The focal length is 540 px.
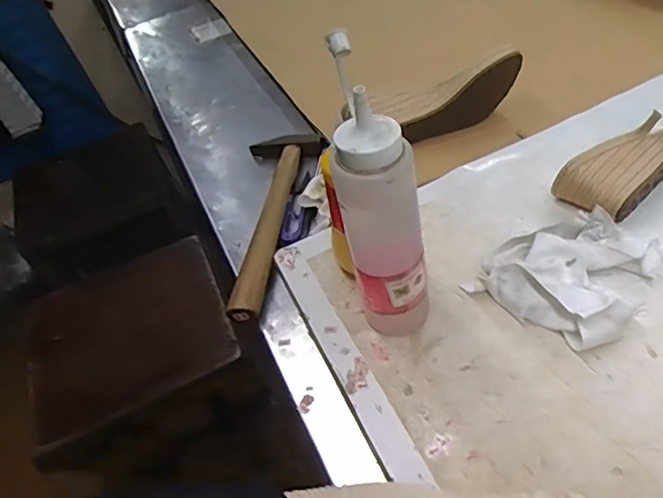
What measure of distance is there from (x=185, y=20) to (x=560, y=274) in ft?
2.936

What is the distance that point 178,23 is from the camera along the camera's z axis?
3.501 ft

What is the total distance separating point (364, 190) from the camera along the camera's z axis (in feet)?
1.184

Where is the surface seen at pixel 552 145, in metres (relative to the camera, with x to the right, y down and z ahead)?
(0.254, -0.119, 0.589)

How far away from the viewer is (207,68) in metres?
0.920

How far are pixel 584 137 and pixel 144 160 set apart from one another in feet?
3.786

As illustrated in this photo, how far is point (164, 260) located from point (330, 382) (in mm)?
568

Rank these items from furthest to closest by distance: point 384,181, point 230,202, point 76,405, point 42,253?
point 42,253 → point 76,405 → point 230,202 → point 384,181

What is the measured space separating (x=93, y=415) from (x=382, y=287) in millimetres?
563

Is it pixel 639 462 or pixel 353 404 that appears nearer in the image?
pixel 639 462

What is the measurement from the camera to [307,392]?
48.1 centimetres

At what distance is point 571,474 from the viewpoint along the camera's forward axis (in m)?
0.366

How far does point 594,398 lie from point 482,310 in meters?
0.118

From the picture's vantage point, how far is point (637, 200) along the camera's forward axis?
0.496 m

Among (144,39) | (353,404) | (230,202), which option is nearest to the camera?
(353,404)

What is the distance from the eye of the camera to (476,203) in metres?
0.569

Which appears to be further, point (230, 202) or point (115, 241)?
point (115, 241)

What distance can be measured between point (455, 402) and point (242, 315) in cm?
22.0

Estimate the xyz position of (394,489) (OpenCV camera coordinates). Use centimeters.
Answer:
(4.0, 14.9, 34.2)

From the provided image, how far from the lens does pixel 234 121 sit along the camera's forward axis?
79.9cm

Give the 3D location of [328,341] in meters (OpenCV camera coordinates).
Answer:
(-0.001, 0.081, 0.486)

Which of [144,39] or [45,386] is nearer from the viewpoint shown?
[45,386]

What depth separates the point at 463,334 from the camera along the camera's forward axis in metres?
0.460
